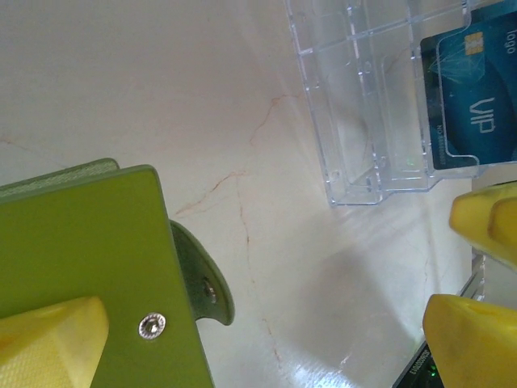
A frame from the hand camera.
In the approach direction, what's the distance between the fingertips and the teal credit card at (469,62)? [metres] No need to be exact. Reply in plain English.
In the gripper's forward direction, the gap from the tips to the teal credit card at (469,62) measures 0.13 m.
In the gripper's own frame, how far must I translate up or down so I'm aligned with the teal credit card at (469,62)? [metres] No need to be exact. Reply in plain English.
For the arm to point straight at the teal credit card at (469,62), its up/down shift in the gripper's frame is 0.06 m up.
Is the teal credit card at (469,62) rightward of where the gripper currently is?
yes
